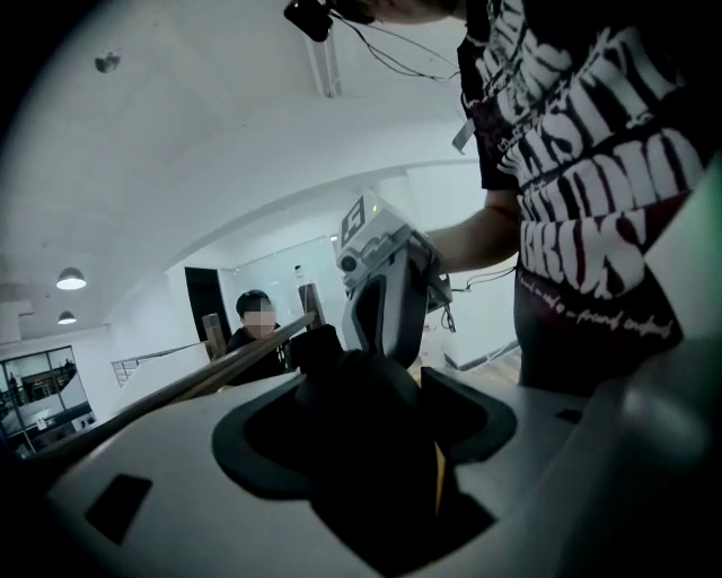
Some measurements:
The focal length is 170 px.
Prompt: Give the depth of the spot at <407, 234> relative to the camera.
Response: 15.2cm.

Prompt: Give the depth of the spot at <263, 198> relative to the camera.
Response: 147.4cm.

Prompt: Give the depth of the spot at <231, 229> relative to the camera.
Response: 164.5cm.

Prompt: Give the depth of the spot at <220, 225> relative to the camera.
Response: 148.5cm.

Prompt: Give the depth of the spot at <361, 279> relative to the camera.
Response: 18.1cm.

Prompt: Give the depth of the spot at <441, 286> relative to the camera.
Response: 18.4cm.

